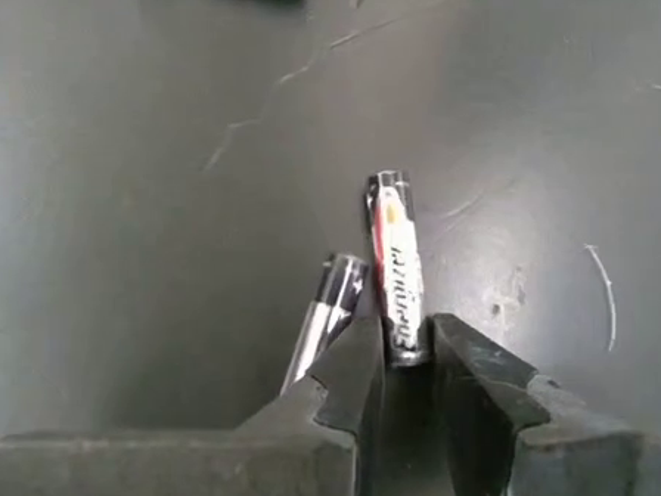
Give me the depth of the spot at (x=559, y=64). 12.1 centimetres
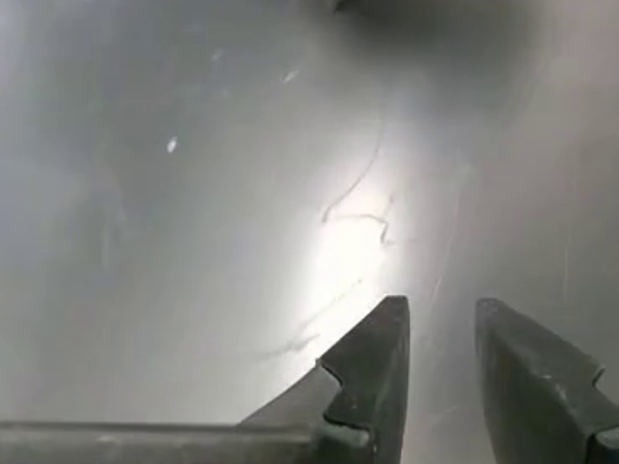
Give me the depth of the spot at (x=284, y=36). 25.1 centimetres
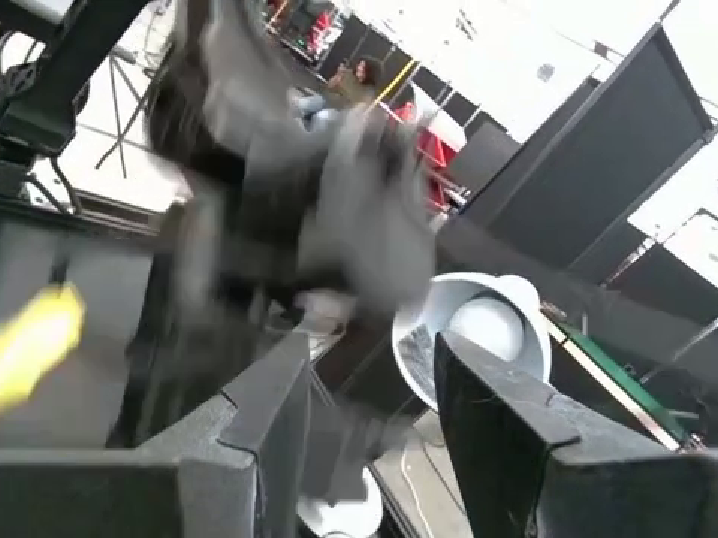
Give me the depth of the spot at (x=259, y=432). 6.3 centimetres
